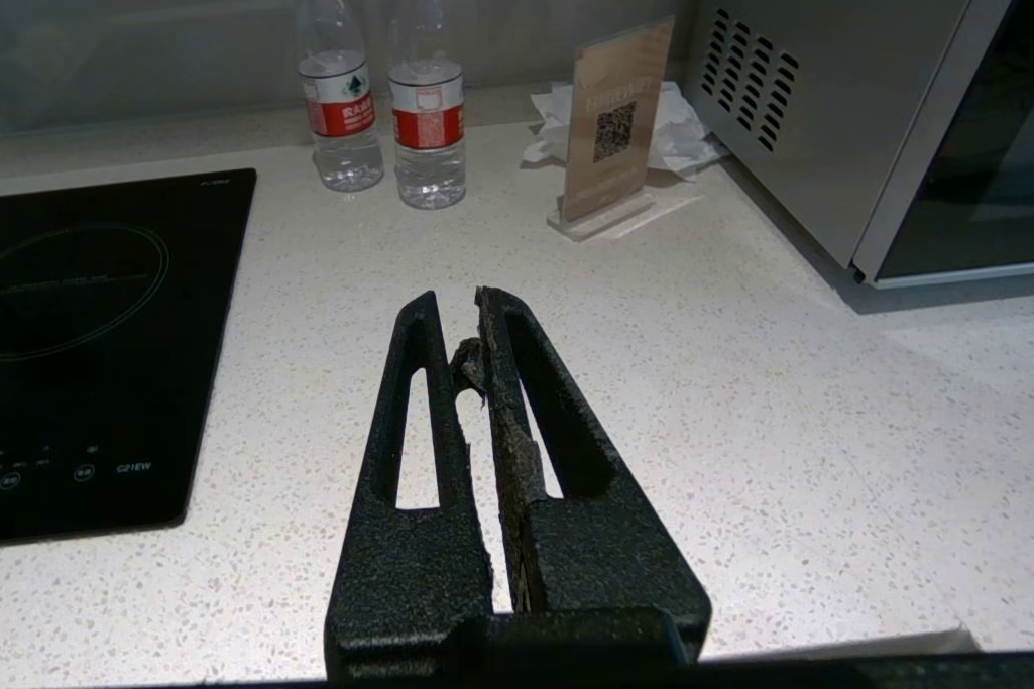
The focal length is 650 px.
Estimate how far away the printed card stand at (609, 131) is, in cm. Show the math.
Physical size: about 16.4 cm
Edges: (599, 232), (620, 34)
Size in pixels = sqrt((620 - 599)^2 + (232 - 34)^2) = 199 px
Depth = focal length * physical size / size in pixels = 650 * 16.4 / 199 = 53.6 cm
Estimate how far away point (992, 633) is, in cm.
30.7
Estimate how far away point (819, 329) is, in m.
0.463
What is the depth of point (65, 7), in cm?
64.6
